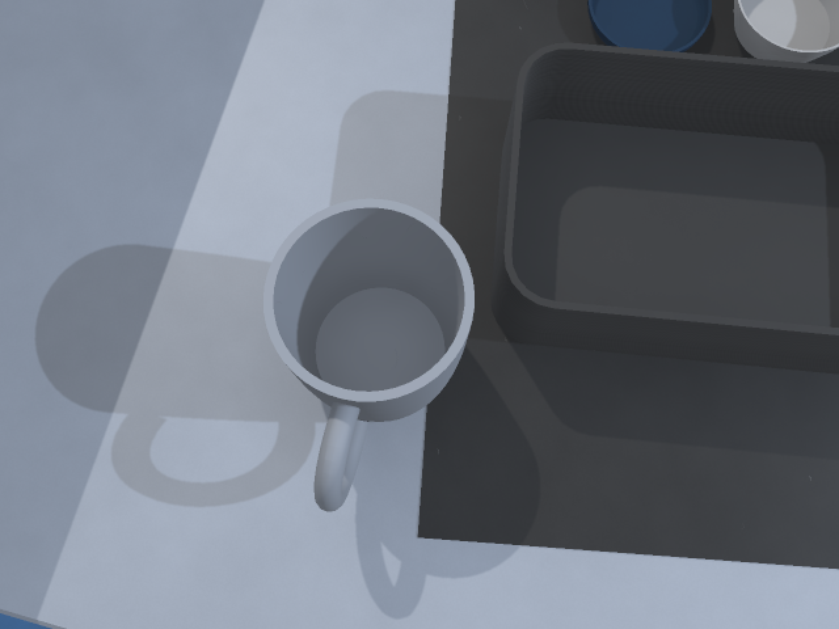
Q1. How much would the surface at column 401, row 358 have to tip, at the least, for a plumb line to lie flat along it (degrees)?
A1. 90°

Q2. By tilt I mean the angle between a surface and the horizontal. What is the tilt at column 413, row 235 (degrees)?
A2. 89°

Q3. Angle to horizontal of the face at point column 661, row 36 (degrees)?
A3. 0°

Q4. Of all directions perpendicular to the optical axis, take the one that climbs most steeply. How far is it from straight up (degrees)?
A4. 75°

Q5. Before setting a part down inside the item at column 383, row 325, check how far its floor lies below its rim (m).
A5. 0.08 m

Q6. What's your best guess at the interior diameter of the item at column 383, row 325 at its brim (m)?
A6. 0.07 m

